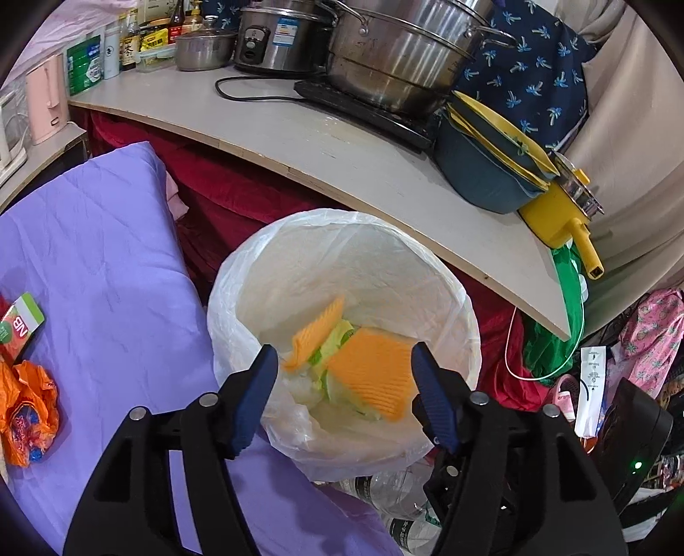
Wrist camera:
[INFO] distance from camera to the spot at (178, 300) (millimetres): 204
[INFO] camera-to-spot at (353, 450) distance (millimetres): 155
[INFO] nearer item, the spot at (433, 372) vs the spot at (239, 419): spot at (239, 419)
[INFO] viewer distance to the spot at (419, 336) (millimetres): 323
